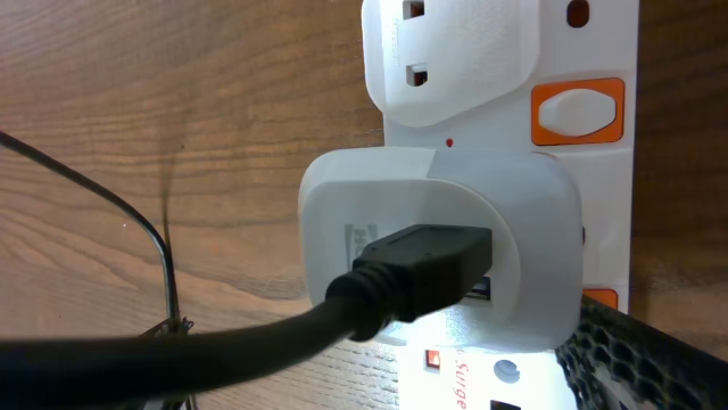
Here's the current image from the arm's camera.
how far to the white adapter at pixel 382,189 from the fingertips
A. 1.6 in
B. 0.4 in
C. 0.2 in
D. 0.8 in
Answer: A
